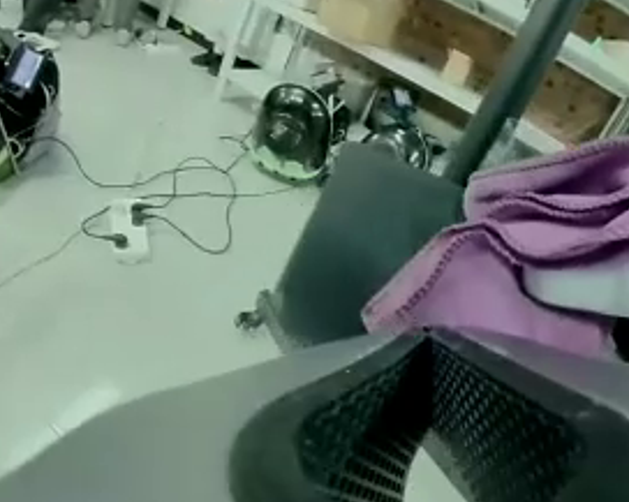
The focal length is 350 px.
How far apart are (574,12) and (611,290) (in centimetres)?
32.1

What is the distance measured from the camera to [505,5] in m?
0.953

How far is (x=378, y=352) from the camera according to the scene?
10.1 cm

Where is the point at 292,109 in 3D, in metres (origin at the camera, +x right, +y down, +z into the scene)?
(-0.095, -0.495, 1.204)

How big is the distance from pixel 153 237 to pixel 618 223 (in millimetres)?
1086

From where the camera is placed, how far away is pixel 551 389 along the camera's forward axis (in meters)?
0.067

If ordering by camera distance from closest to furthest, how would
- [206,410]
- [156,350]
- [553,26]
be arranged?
[206,410] < [553,26] < [156,350]

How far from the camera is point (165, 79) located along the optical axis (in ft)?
5.964

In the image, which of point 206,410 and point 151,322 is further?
point 151,322

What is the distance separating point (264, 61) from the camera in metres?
2.224

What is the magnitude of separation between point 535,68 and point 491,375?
338 mm

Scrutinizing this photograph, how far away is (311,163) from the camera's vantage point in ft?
4.417

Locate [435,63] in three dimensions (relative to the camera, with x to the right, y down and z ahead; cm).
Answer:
(67.9, -109.2, 176.1)

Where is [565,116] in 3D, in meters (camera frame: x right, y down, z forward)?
(1.388, -0.709, 1.517)

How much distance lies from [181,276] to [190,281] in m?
0.027

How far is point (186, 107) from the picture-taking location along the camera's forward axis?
1.657 m

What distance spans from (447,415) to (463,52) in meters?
2.094

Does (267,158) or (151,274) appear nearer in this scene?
(151,274)

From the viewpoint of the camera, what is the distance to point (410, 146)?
127.5 centimetres

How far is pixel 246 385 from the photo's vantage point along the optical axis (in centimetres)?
8.9

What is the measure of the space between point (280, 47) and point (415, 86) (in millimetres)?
999

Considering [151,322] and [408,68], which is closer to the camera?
[151,322]

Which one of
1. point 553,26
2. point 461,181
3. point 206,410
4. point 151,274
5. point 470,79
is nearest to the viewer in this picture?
point 206,410
